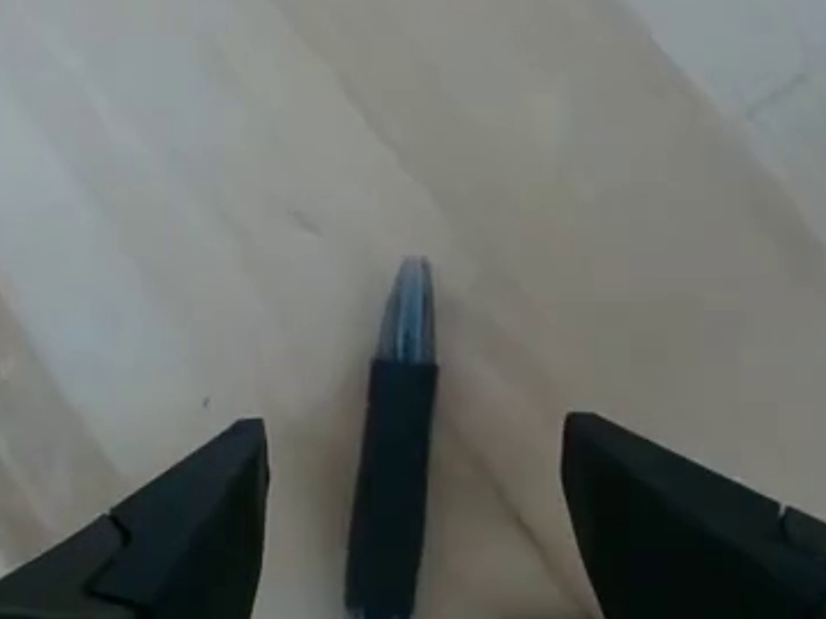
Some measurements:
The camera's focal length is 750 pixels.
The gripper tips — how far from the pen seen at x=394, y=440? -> 5 millimetres
